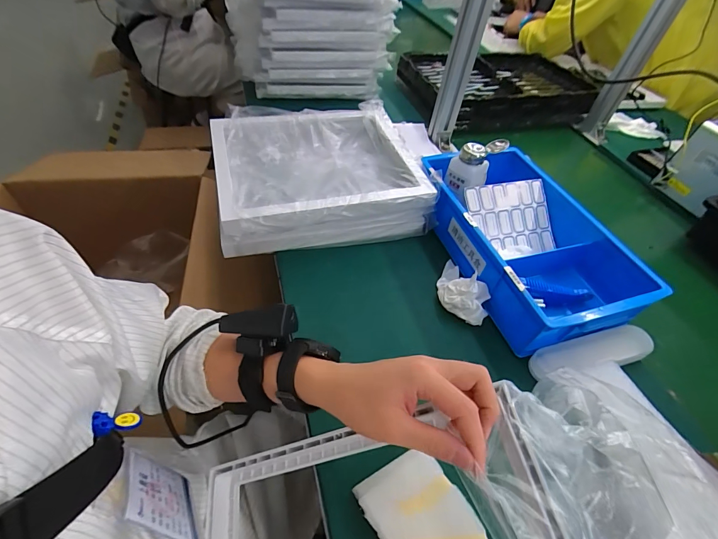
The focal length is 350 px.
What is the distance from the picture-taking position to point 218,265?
2.994ft

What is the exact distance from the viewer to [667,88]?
1.009 meters

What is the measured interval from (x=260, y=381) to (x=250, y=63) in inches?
30.86

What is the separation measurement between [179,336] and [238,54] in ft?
2.349

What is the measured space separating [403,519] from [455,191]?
449 millimetres

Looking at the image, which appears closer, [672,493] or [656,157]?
[672,493]

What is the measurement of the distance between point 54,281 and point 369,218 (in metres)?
0.384

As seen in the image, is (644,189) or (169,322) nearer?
(169,322)

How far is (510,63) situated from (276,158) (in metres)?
0.809

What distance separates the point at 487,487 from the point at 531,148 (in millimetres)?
872

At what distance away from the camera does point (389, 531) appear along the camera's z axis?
0.968 ft

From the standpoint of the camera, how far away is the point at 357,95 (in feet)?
2.870

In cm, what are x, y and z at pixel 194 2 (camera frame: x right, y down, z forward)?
(-64.0, -104.1, 136.4)

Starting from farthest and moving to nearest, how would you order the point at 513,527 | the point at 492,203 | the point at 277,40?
1. the point at 277,40
2. the point at 492,203
3. the point at 513,527

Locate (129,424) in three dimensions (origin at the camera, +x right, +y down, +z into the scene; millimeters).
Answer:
(-170, 114, 259)

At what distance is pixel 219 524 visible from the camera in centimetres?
35.5

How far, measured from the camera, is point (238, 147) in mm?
581

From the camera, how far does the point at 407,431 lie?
0.258 meters

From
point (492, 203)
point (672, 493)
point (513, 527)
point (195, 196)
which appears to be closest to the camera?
point (513, 527)

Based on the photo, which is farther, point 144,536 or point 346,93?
point 346,93

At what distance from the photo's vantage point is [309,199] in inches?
19.83

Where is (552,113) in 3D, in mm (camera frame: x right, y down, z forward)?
(468, -378, 850)

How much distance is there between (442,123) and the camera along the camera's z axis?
74.5cm
